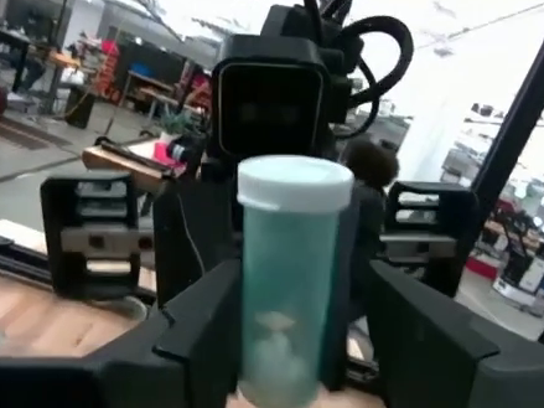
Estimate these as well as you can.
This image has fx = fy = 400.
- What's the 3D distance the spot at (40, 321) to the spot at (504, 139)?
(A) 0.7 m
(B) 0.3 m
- A
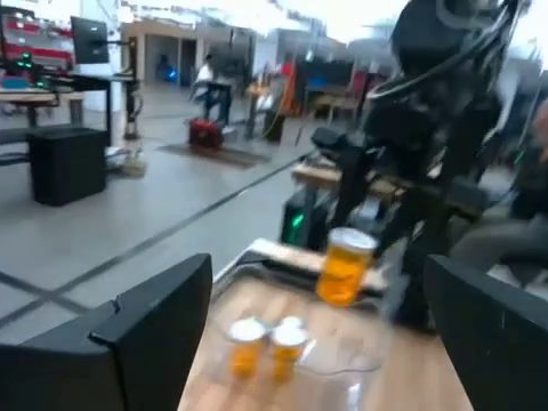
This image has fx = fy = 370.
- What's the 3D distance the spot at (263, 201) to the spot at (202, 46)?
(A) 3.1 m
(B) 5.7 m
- A
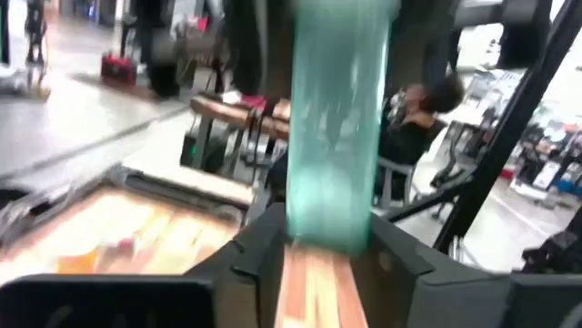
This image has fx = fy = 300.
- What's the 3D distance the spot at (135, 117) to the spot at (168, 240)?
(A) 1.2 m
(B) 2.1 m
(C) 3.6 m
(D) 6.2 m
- C
